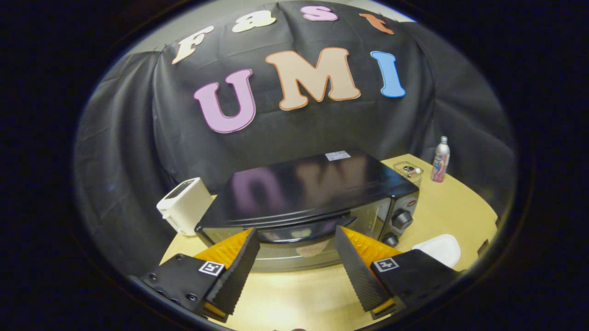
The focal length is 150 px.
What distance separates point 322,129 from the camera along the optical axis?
1.992ft

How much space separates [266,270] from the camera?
0.253 metres

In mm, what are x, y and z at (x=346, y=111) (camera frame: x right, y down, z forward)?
(205, -294, 570)

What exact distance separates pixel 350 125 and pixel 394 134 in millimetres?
258

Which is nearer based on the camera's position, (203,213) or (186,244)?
(186,244)

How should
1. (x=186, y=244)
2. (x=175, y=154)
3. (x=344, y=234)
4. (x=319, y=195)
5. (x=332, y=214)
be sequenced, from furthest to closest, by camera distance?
(x=175, y=154) > (x=186, y=244) > (x=319, y=195) > (x=332, y=214) > (x=344, y=234)

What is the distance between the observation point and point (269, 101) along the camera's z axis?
53.5 centimetres

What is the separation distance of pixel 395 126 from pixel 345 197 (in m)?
0.668

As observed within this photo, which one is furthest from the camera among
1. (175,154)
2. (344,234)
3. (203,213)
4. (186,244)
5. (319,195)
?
(175,154)

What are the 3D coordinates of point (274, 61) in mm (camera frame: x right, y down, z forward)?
(-97, -509, 444)

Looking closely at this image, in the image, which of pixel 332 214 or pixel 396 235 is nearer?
pixel 332 214

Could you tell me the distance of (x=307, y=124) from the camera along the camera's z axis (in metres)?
0.592

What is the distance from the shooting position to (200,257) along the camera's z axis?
73 millimetres

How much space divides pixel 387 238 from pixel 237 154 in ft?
2.123

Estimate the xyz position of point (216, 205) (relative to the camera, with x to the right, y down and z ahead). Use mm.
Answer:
(-134, 65, 217)

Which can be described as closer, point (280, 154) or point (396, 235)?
point (396, 235)

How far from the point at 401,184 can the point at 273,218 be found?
180mm

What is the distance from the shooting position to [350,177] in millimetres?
228

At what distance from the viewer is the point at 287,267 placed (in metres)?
0.244

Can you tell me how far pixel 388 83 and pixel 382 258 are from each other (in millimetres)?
785

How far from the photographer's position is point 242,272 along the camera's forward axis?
0.255 ft

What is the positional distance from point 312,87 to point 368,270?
63.8 centimetres

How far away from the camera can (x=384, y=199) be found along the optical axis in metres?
0.162
